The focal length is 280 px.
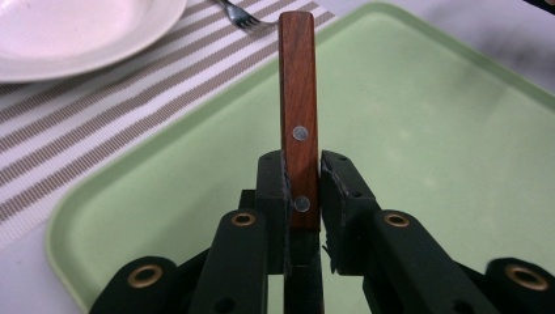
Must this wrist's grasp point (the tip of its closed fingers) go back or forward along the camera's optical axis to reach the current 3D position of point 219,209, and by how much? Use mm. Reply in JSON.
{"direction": "forward", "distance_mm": 62}

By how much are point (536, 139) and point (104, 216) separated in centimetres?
34.4

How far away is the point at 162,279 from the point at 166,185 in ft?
0.434

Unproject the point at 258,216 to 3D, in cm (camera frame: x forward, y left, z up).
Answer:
(6.9, 0.4, -1.5)

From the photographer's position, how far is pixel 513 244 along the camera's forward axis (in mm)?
191

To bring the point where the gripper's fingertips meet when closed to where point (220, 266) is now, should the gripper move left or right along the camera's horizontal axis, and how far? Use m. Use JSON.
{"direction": "left", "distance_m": 0.021}

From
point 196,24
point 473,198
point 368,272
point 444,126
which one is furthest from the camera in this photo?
point 196,24

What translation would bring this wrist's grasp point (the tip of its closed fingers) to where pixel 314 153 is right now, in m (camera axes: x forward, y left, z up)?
(-0.017, -0.002, 0.008)

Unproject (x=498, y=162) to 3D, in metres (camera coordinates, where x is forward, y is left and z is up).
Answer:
(0.228, -0.180, -0.005)

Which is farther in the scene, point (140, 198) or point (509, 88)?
point (509, 88)

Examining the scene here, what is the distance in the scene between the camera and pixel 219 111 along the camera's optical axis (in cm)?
21.3

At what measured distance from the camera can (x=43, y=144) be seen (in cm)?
18.4

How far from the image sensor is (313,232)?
3.56 inches

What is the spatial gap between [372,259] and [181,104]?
0.188 m

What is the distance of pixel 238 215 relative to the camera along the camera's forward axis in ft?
0.232

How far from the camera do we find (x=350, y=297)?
0.159 m

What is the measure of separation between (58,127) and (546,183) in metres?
0.368

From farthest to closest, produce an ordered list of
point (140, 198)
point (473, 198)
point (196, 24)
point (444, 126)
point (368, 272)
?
point (196, 24)
point (444, 126)
point (473, 198)
point (140, 198)
point (368, 272)

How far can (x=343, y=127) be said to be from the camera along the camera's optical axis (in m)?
0.224

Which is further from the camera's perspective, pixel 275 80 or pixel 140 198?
pixel 275 80

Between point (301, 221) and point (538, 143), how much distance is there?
273 mm

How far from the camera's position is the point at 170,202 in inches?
6.82

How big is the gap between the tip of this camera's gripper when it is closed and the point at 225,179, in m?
0.086

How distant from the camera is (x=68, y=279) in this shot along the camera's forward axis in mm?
137

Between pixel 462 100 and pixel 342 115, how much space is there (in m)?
0.127

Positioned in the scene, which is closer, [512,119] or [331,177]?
[331,177]

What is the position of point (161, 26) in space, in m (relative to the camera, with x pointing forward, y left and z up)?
(0.212, 0.086, 0.098)
